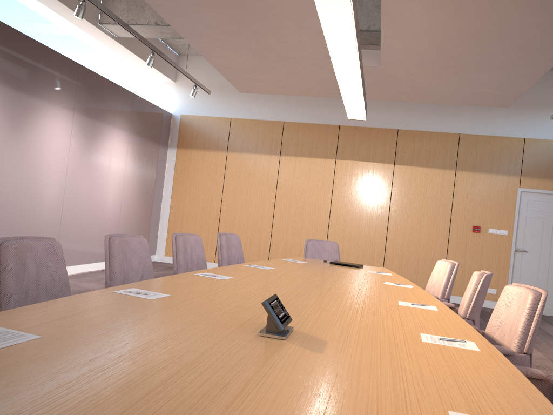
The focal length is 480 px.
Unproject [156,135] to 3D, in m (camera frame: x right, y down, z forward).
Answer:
(-2.32, -1.40, 9.30)

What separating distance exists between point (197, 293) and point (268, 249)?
673cm

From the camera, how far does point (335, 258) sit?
20.4 feet

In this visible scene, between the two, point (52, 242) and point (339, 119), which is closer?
point (52, 242)

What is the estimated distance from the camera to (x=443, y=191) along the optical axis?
8.67 metres

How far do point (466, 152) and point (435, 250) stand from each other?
184 centimetres

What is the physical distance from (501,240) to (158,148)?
6.59 meters

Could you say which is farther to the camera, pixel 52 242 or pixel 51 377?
pixel 52 242

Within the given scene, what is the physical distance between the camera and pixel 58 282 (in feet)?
8.69

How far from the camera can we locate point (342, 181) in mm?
9058

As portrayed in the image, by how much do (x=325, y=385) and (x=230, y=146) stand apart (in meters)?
8.43

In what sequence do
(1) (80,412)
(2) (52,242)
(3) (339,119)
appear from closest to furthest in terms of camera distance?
1. (1) (80,412)
2. (2) (52,242)
3. (3) (339,119)

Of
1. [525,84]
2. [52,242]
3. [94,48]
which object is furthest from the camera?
[94,48]

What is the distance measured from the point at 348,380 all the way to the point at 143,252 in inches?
97.3

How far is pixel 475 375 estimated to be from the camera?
163 centimetres

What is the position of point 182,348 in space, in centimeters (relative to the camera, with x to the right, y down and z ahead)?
(-31, 46, 156)

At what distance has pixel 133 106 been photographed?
8.33 m

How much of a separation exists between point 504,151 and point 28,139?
757 centimetres

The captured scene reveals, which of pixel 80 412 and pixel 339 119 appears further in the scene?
pixel 339 119

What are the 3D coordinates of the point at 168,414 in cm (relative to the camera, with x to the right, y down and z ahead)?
(-24, 46, 107)

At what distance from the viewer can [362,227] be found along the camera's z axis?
894 cm

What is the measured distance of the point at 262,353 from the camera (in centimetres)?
161

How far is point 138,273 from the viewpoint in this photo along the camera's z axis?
351 cm
